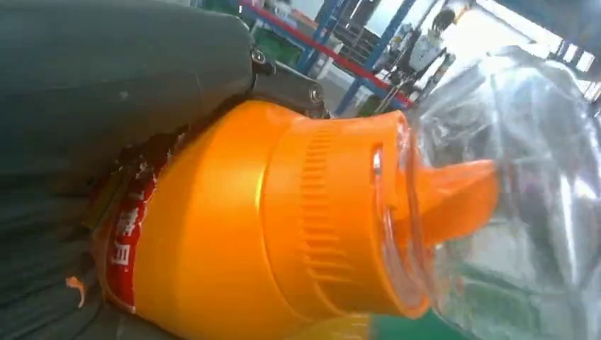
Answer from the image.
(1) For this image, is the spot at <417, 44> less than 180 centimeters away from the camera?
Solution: no
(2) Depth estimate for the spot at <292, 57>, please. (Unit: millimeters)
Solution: It's about 2959 millimeters away.
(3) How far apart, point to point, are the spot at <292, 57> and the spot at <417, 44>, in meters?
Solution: Looks like 1.680 meters.
